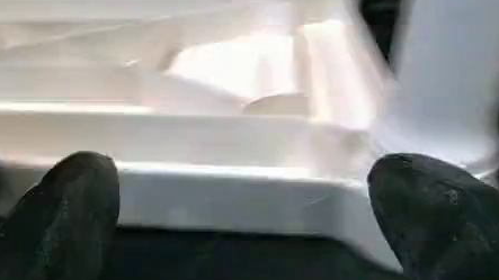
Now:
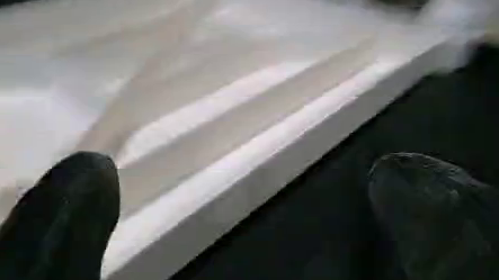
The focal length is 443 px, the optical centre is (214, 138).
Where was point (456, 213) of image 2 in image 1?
on the gripper
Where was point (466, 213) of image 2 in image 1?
on the gripper
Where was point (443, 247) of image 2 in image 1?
on the gripper
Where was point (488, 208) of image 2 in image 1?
on the gripper
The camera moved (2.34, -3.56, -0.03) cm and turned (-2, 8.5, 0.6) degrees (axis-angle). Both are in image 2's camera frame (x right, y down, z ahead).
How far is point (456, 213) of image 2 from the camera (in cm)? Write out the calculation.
Same point in image 1: it moves with the camera, so can't triangulate
Estimated depth ≈ 7.4 cm
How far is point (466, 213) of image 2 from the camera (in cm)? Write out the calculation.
Same point in image 1: it moves with the camera, so can't triangulate
Estimated depth ≈ 7.3 cm
